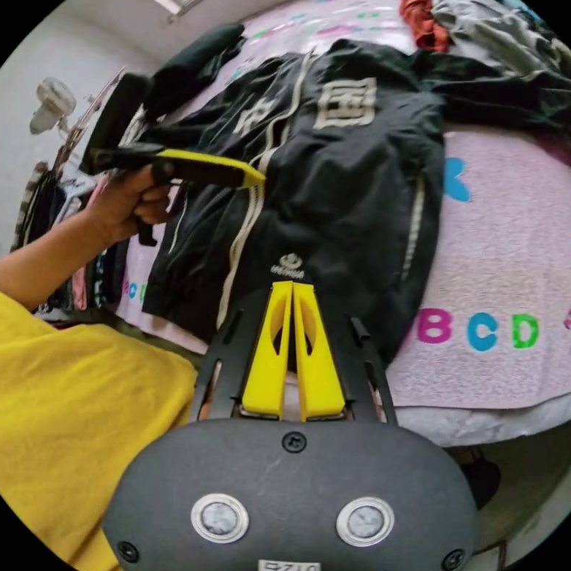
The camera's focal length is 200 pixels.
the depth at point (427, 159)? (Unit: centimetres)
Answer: Along the camera's viewing axis, point (427, 159) is 16.7 centimetres out.
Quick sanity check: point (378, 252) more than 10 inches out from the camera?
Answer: No
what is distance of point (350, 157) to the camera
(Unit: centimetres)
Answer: Point (350, 157) is at a depth of 21.3 centimetres.
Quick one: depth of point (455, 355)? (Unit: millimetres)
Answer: Relative to the camera, point (455, 355) sits at a depth of 161 millimetres.
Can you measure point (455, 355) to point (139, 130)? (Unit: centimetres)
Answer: The segment joining point (455, 355) and point (139, 130) has a length of 119.8 centimetres.
